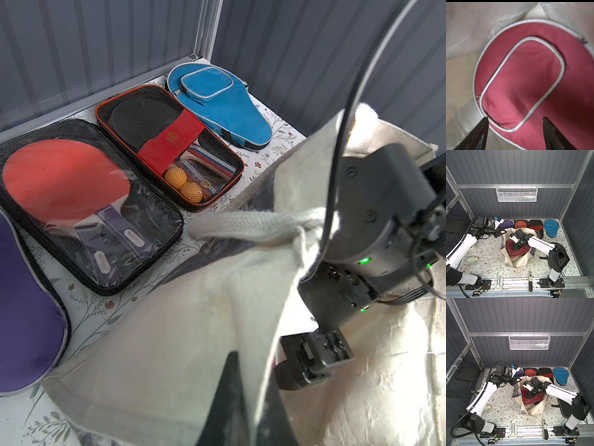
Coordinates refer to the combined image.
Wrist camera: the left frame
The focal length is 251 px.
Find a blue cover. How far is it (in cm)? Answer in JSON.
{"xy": [217, 100], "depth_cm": 58.4}
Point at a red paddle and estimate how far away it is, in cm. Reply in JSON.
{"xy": [73, 192], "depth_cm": 37.5}
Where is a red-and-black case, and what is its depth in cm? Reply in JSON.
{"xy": [171, 142], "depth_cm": 47.7}
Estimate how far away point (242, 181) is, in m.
0.542
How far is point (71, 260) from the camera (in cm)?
33.6
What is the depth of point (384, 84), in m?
0.580
